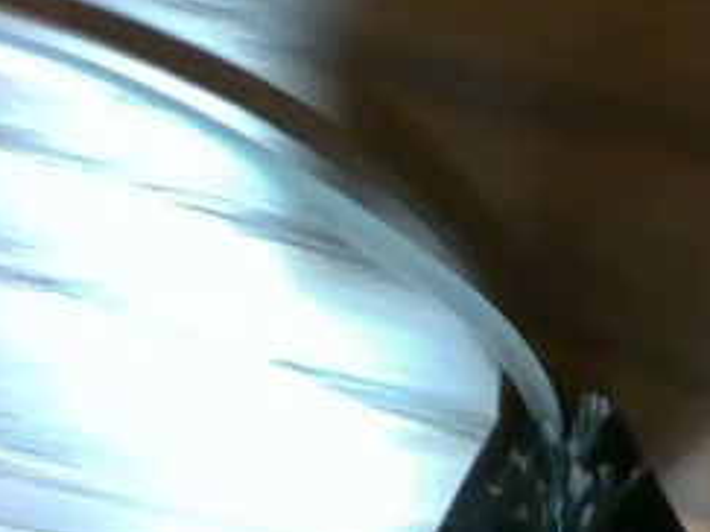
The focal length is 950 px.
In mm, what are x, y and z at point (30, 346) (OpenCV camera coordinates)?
(-29, 7, 97)

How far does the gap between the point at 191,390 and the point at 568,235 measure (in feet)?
0.131

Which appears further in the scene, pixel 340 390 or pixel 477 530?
pixel 340 390

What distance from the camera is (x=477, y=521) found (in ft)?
0.239

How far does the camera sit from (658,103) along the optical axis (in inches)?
2.98

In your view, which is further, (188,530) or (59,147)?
(188,530)

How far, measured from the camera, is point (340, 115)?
80 millimetres

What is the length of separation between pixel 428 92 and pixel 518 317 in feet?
0.079

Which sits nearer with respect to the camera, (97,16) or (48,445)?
(97,16)

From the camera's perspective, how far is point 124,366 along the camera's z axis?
97mm

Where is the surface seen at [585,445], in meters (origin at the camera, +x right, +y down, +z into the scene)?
(0.020, 0.016, 0.083)

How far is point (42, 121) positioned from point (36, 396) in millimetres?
30

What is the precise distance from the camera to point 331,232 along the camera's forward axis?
0.086 m

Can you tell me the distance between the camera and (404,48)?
7.6cm

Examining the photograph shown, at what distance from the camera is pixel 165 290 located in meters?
0.092

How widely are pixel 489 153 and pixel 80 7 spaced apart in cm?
3.5

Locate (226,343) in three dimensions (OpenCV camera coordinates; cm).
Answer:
(-1.1, 0.7, 9.4)

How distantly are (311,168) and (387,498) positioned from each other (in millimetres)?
39

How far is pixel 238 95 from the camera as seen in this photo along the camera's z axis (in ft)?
0.264

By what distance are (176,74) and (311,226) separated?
1.7cm

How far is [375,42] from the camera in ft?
0.250
